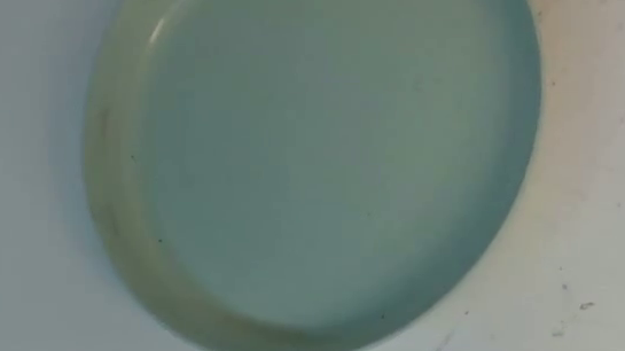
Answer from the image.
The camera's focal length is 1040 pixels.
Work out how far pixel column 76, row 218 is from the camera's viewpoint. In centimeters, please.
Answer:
44.3 centimeters
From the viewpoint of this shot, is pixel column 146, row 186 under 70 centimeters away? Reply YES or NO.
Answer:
YES
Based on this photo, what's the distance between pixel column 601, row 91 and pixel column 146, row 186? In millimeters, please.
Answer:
185 millimeters
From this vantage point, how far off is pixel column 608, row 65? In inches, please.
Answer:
14.2 inches
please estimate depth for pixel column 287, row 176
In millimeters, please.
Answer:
403 millimeters
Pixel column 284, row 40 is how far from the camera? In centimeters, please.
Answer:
41.8 centimeters
